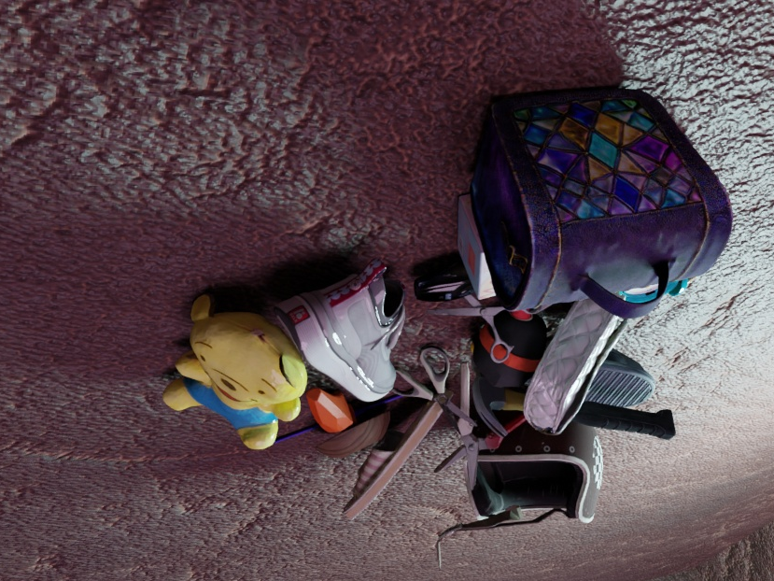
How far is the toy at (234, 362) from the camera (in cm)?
94.2
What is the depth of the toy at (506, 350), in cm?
113.2
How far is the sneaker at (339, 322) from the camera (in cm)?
98.5
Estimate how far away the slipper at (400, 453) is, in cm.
129.6
